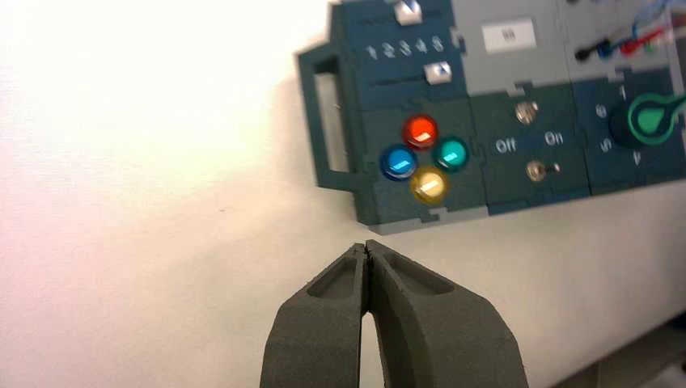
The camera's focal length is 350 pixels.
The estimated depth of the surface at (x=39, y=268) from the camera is 368 millimetres.
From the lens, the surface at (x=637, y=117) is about 307 millimetres away.
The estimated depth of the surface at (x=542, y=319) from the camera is 404 millimetres.
